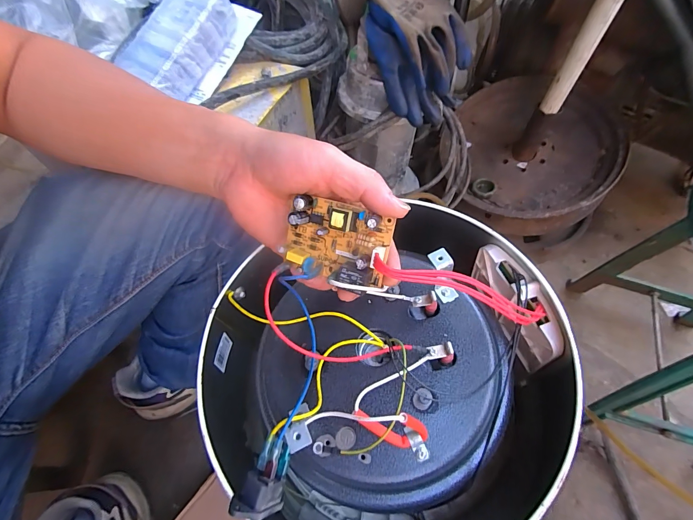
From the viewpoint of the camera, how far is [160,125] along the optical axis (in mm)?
241

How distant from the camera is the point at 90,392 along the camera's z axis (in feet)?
1.97

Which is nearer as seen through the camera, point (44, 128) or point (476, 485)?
point (44, 128)

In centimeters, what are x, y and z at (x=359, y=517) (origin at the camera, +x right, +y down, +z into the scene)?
(1.2, 24.9, 32.5)

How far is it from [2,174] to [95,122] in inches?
38.45

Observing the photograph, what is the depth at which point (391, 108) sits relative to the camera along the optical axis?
0.45 m

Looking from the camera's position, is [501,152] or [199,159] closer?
[199,159]

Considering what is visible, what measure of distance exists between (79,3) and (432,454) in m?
0.63

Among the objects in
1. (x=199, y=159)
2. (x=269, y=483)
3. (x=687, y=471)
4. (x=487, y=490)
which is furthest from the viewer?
(x=687, y=471)

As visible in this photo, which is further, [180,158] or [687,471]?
[687,471]

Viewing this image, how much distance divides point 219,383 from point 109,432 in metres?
0.45

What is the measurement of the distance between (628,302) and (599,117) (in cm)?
36.1

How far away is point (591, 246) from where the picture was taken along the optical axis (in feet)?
2.40

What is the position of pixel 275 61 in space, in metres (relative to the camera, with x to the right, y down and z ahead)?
(-0.104, -0.294, 0.494)

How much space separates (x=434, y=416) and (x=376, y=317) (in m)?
0.09

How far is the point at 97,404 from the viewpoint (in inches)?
23.45

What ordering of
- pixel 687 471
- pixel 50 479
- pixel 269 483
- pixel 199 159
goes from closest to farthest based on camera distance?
pixel 269 483 < pixel 199 159 < pixel 50 479 < pixel 687 471

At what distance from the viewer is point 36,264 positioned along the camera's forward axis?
314mm

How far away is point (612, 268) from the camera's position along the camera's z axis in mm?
583

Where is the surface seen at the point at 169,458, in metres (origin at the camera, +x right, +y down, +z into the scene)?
(-0.291, 0.327, 0.555)

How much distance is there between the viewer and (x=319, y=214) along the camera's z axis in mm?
232

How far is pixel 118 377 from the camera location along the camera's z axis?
484 mm

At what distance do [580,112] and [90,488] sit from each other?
3.321 ft
